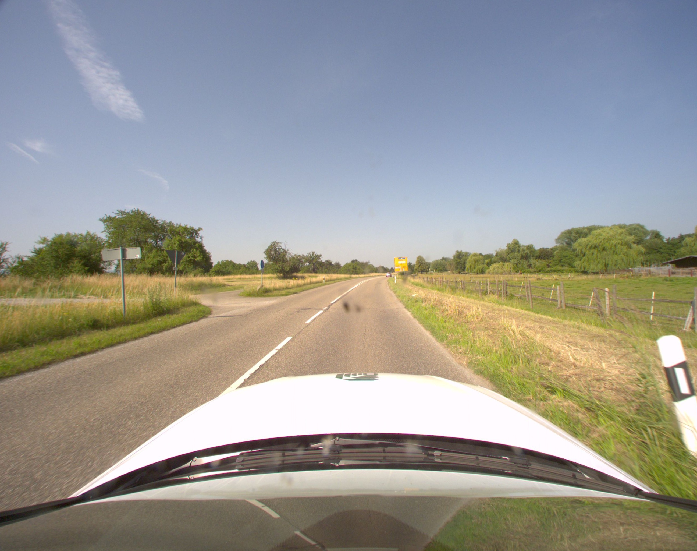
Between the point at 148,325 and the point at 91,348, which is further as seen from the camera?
the point at 148,325

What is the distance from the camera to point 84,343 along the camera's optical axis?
5403 millimetres

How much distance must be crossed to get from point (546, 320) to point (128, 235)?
6612cm

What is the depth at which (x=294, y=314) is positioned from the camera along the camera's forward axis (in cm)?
987

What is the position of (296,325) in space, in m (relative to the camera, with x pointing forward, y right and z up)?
(7.84, -1.72, -1.54)

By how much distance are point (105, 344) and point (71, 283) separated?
73.2 feet

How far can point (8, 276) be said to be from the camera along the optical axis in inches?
945

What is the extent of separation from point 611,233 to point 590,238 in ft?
15.0

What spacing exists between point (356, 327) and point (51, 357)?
20.3ft

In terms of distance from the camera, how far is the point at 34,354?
4.82 meters

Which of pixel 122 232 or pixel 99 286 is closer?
pixel 99 286

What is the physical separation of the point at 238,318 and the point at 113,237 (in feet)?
195

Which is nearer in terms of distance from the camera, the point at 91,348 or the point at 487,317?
the point at 91,348

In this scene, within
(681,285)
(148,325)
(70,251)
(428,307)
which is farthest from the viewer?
(681,285)

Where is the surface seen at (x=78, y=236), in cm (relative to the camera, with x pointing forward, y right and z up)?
(2689, -2830, 380)

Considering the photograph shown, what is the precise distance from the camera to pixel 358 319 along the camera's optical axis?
351 inches

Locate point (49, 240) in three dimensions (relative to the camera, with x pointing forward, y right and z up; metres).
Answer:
(25.44, -29.61, 3.20)

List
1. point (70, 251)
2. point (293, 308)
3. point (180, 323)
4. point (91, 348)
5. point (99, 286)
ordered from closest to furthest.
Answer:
point (91, 348), point (180, 323), point (293, 308), point (99, 286), point (70, 251)

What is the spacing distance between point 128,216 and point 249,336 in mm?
61853

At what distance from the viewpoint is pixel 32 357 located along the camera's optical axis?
14.9 feet

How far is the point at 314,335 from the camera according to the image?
21.4 ft

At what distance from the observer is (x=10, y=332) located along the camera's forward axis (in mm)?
5403

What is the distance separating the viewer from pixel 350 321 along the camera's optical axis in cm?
859
